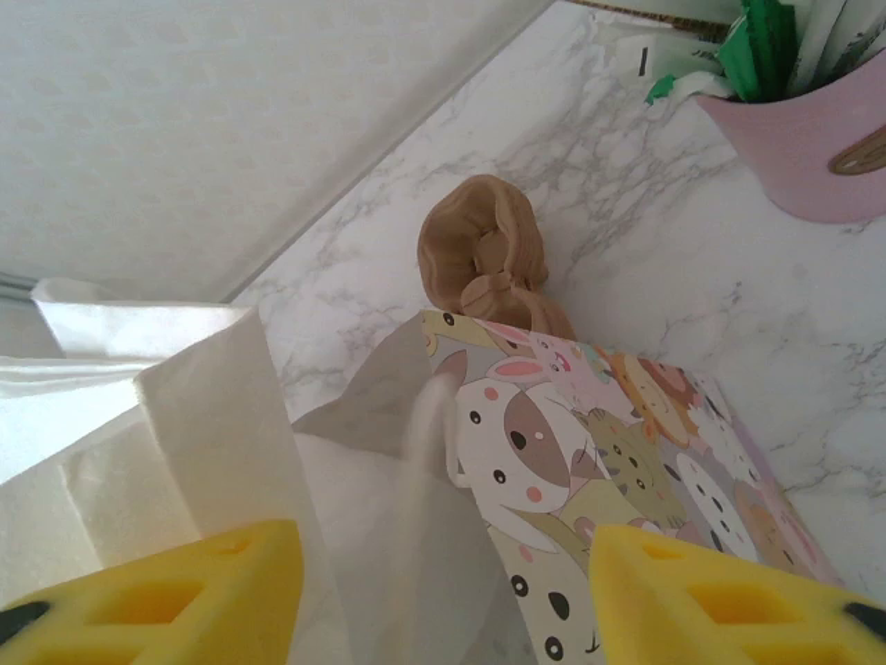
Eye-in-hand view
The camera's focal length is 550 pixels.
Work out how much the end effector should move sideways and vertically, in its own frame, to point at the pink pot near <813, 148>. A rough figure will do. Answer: The alignment correction needed for the pink pot near <813, 148> in the gripper's frame is 17 centimeters to the right and 5 centimeters up.
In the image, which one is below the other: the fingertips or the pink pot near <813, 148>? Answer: The fingertips appear below the pink pot near <813, 148> in the image.
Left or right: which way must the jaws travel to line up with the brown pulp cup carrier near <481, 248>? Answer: Hmm, right.
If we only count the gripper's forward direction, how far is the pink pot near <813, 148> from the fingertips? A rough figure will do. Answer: 20 centimeters.
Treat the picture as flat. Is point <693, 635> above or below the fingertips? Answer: Point <693, 635> appears below the fingertips in the picture.
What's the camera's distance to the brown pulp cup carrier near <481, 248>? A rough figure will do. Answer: Depth: 49 centimeters.
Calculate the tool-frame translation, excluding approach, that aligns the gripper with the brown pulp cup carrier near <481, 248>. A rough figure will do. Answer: The gripper should go 3 centimeters to the right and 6 centimeters down.
